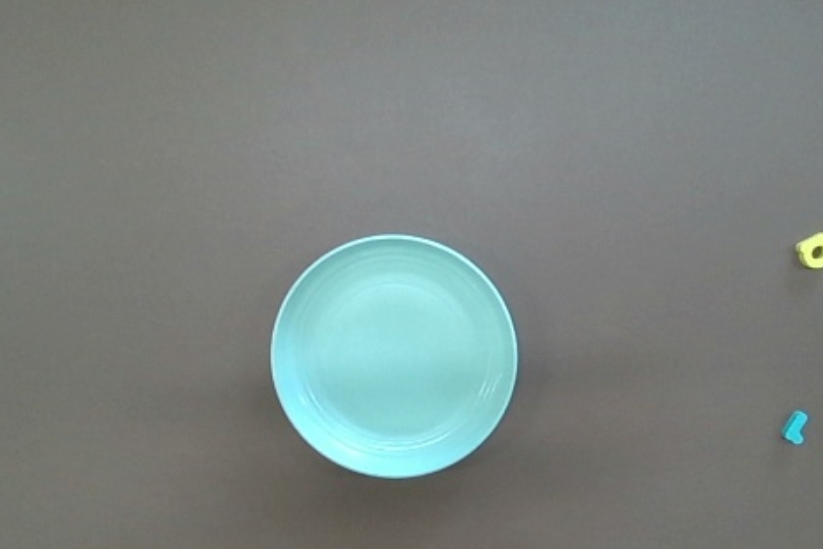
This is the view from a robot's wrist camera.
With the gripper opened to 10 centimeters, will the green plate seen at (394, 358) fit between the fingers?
no
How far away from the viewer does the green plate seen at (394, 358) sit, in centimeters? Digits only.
56.8
